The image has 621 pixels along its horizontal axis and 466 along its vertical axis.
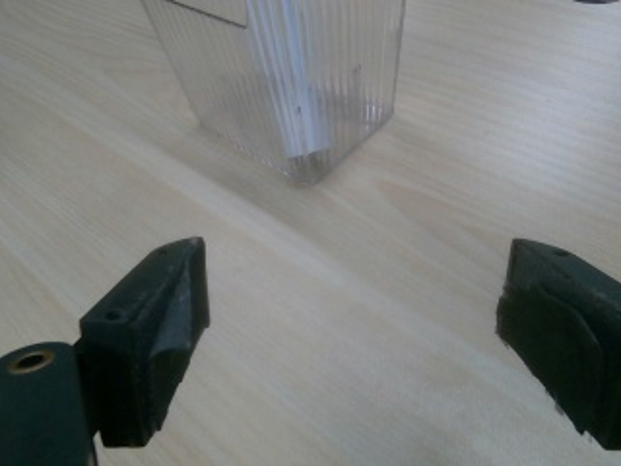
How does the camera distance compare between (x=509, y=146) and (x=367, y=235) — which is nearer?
(x=367, y=235)

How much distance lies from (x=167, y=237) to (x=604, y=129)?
0.805 feet

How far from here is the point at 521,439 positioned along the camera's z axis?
5.75 inches

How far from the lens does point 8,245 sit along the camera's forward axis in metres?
0.228

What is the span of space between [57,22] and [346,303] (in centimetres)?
39.1

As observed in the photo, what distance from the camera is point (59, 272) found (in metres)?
0.212

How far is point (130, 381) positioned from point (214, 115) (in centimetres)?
20.2

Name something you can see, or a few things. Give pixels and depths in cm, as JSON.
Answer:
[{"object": "toothbrush", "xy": [299, 92], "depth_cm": 17.8}]

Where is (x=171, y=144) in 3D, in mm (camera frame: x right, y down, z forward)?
(-86, -55, 263)

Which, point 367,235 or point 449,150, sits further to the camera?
point 449,150

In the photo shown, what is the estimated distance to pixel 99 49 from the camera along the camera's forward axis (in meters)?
0.346

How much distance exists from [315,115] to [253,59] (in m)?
0.036

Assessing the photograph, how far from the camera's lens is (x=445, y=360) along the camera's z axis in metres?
0.166

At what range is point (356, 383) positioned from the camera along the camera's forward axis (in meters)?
0.164

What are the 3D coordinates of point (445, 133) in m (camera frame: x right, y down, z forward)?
(0.078, -0.058, 0.243)

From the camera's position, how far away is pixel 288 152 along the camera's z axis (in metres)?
0.217

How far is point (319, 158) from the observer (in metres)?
0.216

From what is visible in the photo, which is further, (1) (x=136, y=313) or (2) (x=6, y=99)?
(2) (x=6, y=99)
